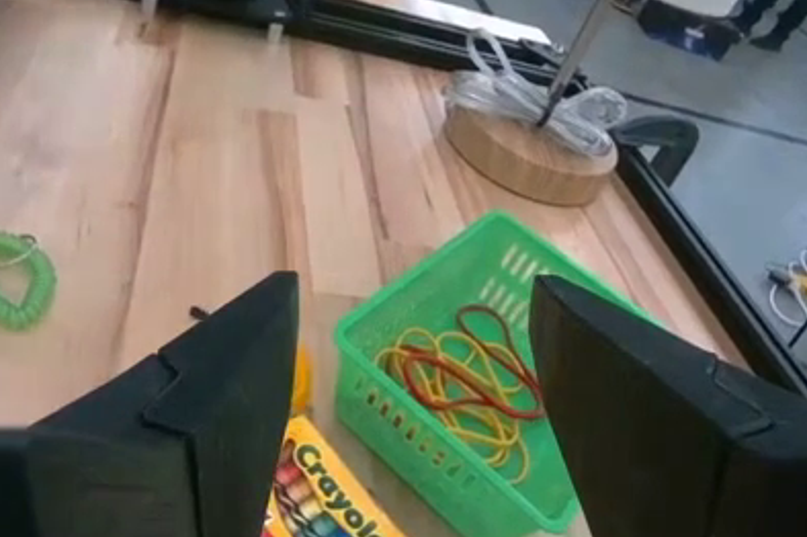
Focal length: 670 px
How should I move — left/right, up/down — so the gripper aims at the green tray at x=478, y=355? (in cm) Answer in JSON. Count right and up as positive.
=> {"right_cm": 4.9, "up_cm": -15.6}
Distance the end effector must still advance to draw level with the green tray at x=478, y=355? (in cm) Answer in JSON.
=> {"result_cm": 20.7}
